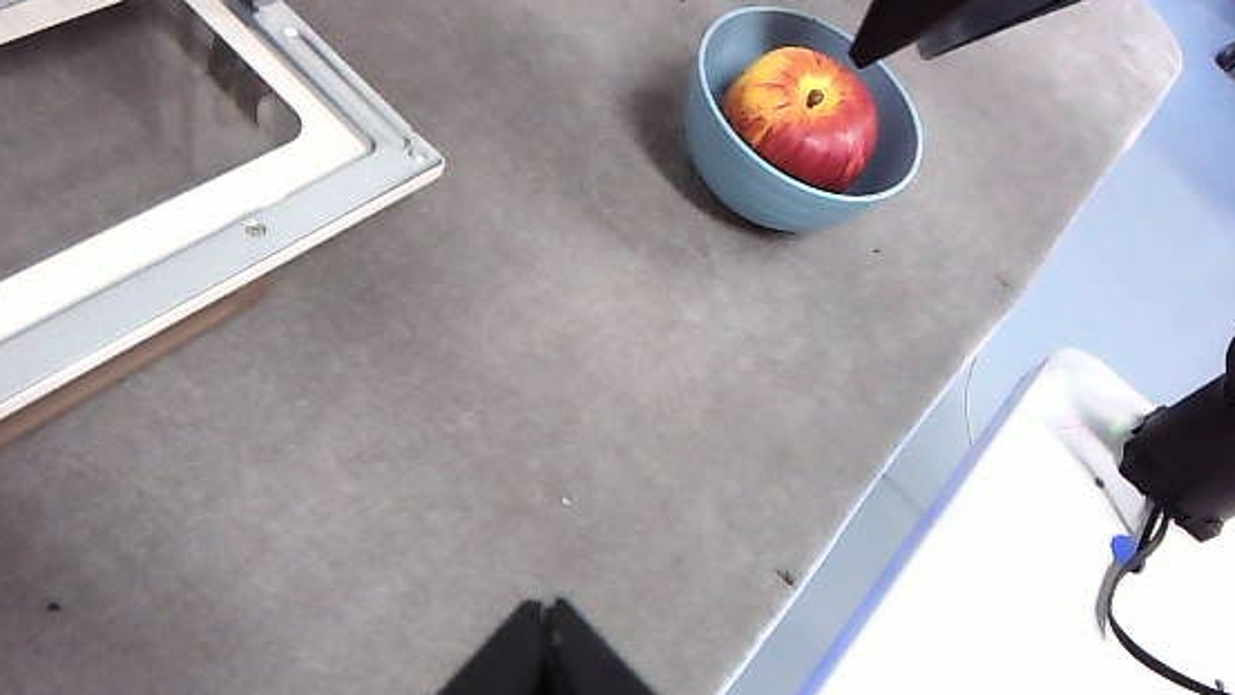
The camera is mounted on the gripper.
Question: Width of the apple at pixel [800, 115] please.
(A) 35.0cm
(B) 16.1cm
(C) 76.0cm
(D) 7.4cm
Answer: D

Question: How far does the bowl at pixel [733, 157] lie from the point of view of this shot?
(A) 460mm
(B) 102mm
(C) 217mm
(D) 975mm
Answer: A

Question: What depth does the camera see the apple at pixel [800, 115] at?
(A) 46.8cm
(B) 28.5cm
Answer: A

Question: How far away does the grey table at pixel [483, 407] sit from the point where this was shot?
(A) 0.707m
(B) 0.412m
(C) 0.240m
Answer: B

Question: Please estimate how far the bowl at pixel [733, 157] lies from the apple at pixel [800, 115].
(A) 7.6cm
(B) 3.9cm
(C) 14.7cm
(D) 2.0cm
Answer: B

